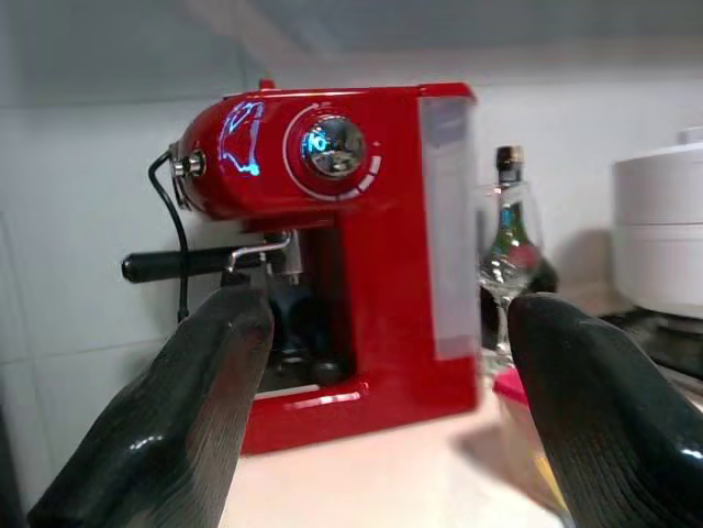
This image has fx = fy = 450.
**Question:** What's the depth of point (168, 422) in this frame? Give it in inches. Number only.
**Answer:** 2.3

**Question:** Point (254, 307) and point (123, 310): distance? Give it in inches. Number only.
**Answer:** 21.2

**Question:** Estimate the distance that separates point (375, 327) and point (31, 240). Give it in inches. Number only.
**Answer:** 17.0

